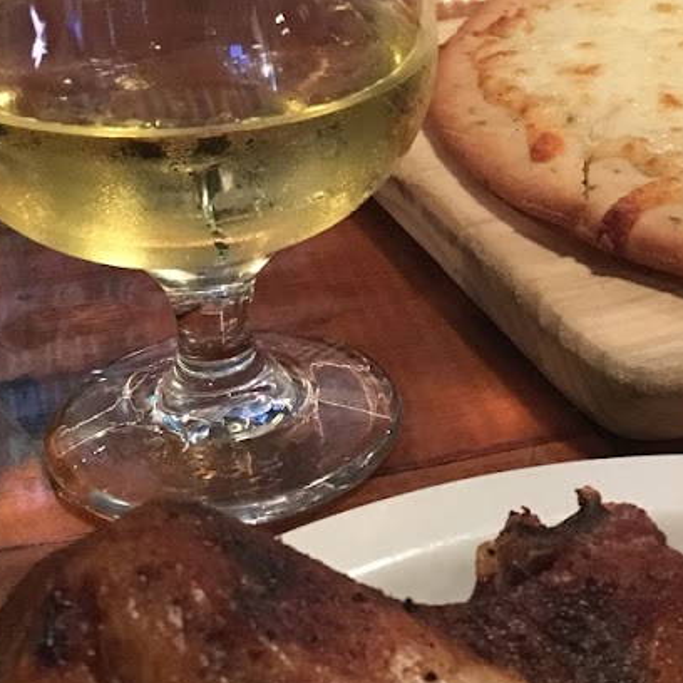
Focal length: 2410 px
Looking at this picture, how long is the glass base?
7.7 cm.

